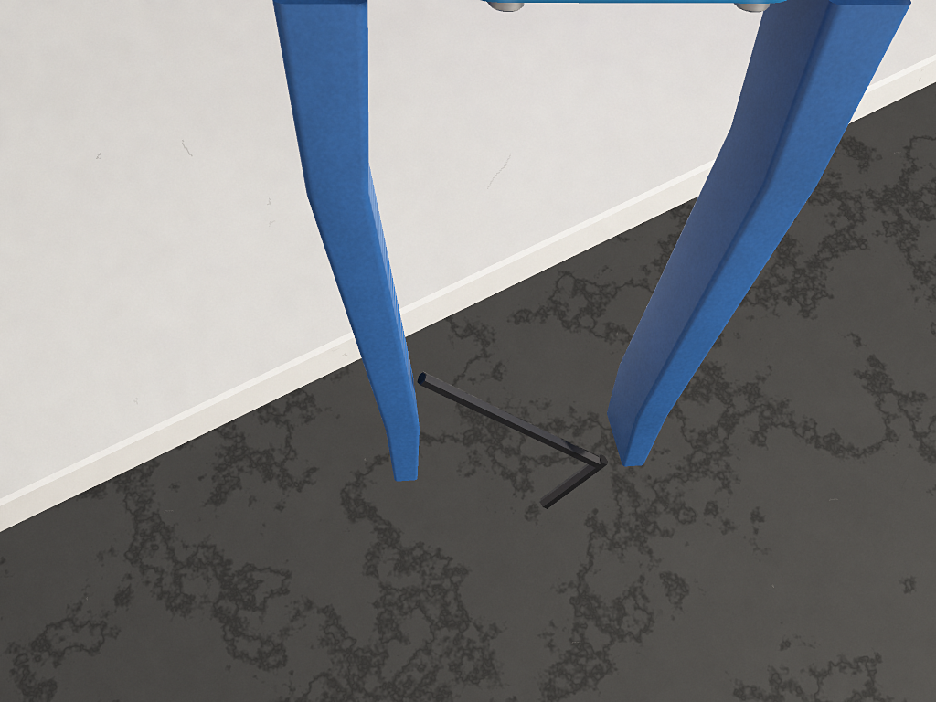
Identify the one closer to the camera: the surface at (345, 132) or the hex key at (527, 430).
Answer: surface at (345, 132)
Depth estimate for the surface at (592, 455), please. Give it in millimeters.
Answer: 236
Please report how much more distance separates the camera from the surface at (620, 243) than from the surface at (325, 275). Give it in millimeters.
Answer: 975
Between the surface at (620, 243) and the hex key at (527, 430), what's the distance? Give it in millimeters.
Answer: 1198
